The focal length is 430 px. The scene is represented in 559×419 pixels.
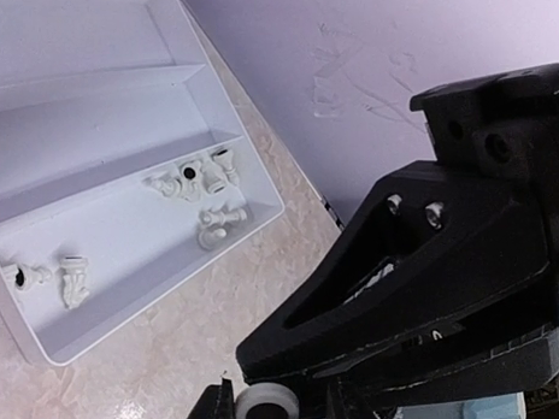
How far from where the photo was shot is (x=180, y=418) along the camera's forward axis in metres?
0.270

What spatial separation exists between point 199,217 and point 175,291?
0.240 ft

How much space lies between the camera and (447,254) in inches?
3.42

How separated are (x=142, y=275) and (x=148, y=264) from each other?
0.011 meters

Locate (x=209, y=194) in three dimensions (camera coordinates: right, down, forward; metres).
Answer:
(-0.063, -0.013, 0.376)

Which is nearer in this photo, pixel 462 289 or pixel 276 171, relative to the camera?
pixel 462 289

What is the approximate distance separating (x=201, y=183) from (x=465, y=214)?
30.1 centimetres

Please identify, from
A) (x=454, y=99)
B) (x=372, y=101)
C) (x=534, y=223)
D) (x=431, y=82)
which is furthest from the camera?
(x=372, y=101)

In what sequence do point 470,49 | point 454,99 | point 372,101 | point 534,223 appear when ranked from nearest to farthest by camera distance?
point 534,223 < point 454,99 < point 470,49 < point 372,101

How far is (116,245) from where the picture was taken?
0.921ft

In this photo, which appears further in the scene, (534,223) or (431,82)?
(431,82)

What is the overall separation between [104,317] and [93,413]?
63mm

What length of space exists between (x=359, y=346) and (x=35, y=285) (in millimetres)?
210

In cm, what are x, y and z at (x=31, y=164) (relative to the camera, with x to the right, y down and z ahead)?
(-16.3, -2.8, 24.6)

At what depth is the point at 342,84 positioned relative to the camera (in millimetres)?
537

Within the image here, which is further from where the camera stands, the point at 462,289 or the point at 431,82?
the point at 431,82

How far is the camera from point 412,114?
52.7cm

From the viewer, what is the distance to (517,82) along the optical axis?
0.298 ft

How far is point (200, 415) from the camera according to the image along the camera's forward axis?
0.078 meters

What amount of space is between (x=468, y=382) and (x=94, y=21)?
15.06 inches

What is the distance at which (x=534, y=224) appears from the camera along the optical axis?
85mm

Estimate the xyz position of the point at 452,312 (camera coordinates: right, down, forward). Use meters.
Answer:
(0.039, 0.024, 0.089)

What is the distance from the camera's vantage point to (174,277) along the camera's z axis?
11.89 inches
